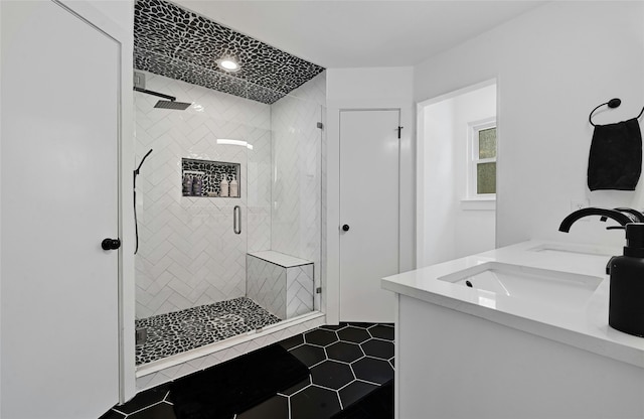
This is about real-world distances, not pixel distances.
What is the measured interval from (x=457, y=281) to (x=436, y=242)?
2283 mm

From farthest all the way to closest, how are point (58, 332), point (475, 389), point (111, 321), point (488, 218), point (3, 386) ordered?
1. point (488, 218)
2. point (111, 321)
3. point (58, 332)
4. point (3, 386)
5. point (475, 389)

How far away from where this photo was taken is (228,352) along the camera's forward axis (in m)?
2.11

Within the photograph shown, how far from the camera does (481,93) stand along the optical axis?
11.1 feet

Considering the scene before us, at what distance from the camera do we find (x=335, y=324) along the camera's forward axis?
9.05 feet

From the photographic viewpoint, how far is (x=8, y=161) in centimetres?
113

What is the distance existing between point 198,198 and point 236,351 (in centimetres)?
162

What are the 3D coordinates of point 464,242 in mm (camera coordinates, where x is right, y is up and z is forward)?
(1732, -398, 3545)

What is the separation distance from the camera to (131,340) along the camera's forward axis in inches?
64.9

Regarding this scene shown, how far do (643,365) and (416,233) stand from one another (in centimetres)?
225

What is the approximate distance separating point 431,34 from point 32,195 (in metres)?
2.65

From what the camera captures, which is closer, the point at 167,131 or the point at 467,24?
the point at 467,24

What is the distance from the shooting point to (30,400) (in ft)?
3.96

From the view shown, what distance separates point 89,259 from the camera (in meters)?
1.45

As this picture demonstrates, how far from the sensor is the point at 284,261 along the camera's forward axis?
2988mm

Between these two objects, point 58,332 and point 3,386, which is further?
point 58,332

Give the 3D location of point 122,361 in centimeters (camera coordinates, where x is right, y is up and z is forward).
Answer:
(-110, -83, 160)

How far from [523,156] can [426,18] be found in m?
1.19

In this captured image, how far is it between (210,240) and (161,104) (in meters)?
1.40

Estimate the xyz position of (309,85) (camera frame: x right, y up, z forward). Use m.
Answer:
(-0.13, 1.32, 3.11)

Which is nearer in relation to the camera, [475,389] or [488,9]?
[475,389]

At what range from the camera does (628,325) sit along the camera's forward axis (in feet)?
1.80

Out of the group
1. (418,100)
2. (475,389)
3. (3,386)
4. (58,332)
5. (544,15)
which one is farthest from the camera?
(418,100)
